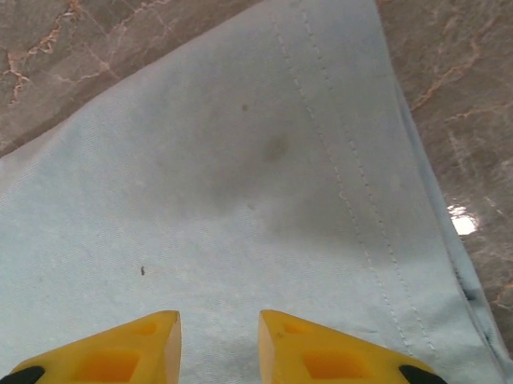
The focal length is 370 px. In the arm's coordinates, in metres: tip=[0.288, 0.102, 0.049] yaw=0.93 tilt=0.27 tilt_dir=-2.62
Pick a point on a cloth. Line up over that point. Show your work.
Cloth: at (253, 171)
Going straight down, the gripper lands at: (244, 258)
Offset right in the image ≈ 0.002 m
Offset up in the image ≈ 0.032 m
Image right, in the arm's axes = (cos(yaw), sin(yaw)) = (cos(0.93), sin(0.93)) = (0.598, 0.802)
Image up, in the arm's axes = (-sin(yaw), cos(yaw)) = (-0.802, 0.598)
Move = offset right * image right + offset up * image up = 0.002 * (0.598, 0.802) + 0.032 * (-0.802, 0.598) = (-0.024, 0.021) m
New position = tip + move = (0.288, 0.102) + (-0.024, 0.021) = (0.264, 0.123) m
Distance to move = sqrt((-0.024)^2 + 0.021^2) = 0.032 m
Already lined up (within 0.02 m)? 0.032 >= 0.02, so no
